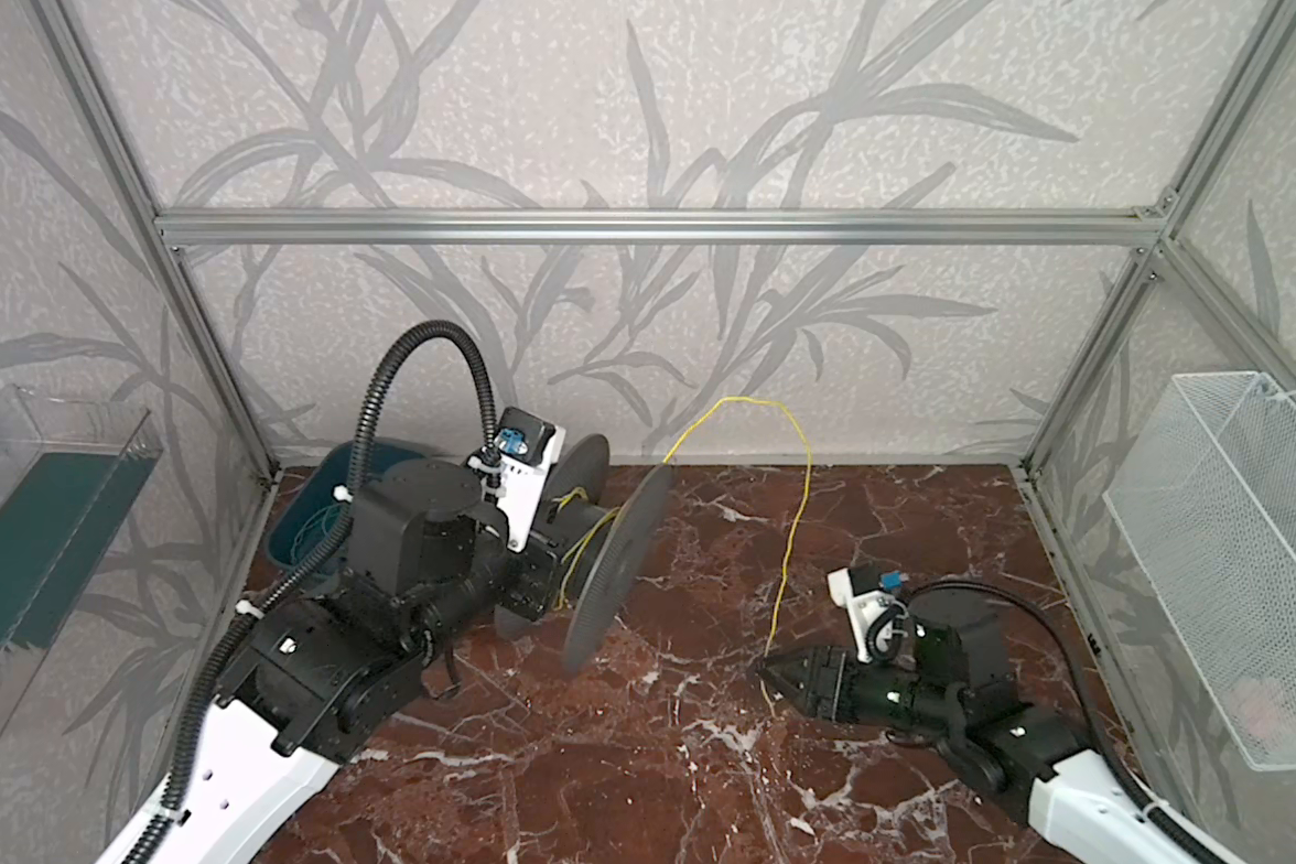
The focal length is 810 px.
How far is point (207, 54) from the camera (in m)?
0.84
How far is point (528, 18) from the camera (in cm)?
81.9
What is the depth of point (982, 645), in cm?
61.1
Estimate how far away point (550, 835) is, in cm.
88.0
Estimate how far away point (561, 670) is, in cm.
101.5
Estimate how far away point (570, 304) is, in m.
1.07
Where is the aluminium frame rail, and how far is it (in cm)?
(179, 231), 95.9 cm
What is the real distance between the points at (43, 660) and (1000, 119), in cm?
106.8
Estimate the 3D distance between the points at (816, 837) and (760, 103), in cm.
79.9
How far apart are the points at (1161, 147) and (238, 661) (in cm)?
107.5
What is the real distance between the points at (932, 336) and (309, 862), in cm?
102.0
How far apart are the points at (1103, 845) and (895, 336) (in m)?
0.76
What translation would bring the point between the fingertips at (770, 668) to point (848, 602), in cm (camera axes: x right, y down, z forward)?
6.0, -7.0, -5.6
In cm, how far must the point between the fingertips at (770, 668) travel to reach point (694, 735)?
19.9
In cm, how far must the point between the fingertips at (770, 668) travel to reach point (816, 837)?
22.1
